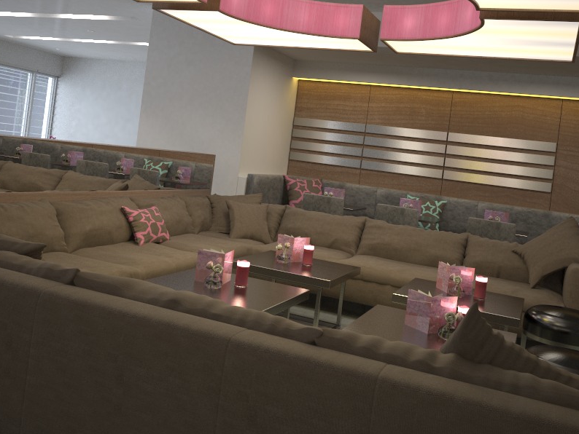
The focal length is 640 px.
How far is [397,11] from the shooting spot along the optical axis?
13.0 ft

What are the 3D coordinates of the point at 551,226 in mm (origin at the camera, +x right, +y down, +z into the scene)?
(2552, 81, 6405)

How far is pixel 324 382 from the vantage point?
1.57 meters

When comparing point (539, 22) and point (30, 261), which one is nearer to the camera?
point (30, 261)

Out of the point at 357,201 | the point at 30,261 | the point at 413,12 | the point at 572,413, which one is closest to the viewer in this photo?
the point at 572,413

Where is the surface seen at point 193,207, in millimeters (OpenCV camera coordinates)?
(-759, -79, 5103)

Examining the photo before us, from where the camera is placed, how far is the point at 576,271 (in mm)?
4073

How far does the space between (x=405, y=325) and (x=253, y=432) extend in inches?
55.9

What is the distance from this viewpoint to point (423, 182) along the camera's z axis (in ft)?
23.0

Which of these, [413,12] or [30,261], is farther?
[413,12]

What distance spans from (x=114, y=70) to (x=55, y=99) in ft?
5.06

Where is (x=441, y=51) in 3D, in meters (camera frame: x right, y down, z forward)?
(1.01, -1.10, 4.23)

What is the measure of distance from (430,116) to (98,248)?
426cm

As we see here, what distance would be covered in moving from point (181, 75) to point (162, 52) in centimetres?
36

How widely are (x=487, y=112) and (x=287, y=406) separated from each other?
5.73 m

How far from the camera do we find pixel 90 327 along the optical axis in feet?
5.97

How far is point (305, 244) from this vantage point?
427 centimetres

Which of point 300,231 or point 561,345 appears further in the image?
point 300,231

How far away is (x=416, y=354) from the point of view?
1.66 meters

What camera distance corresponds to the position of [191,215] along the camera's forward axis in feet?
16.7

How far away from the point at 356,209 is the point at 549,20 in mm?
3346

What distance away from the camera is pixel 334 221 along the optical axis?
517 cm

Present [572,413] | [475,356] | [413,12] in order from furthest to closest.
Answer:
[413,12], [475,356], [572,413]
